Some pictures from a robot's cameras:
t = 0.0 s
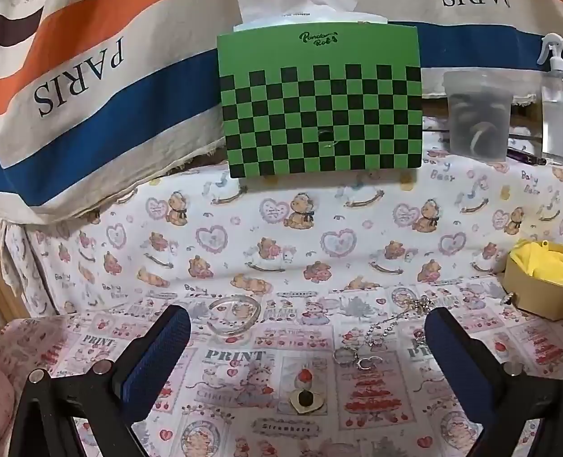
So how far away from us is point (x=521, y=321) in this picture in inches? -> Point (x=521, y=321) sits about 7.5 inches away.
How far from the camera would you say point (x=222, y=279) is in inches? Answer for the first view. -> About 12.3 inches.
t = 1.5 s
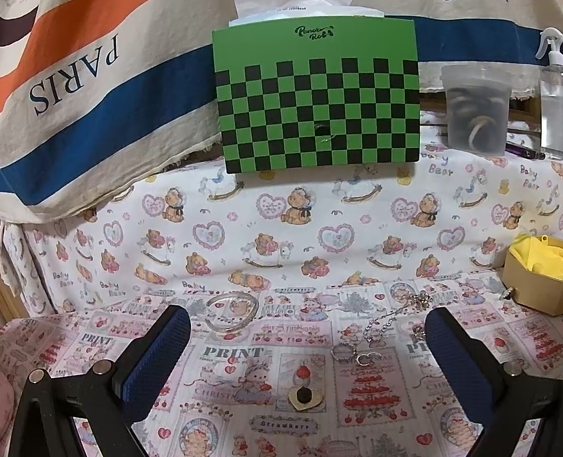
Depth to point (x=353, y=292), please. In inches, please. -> It's about 11.2 inches away.
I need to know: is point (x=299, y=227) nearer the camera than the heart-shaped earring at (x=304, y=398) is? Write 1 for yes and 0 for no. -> 0
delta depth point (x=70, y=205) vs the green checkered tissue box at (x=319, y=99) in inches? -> Just about 2.5 inches.
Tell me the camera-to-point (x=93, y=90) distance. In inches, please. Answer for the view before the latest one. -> Point (x=93, y=90) sits about 8.9 inches away.
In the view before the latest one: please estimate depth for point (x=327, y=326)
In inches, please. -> That's 9.8 inches.
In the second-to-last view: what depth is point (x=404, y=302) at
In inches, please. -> It's roughly 10.4 inches from the lens.
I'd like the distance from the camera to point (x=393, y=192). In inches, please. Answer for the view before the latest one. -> About 10.0 inches.
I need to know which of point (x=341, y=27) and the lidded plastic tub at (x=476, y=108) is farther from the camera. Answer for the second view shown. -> The lidded plastic tub at (x=476, y=108), I'd say.
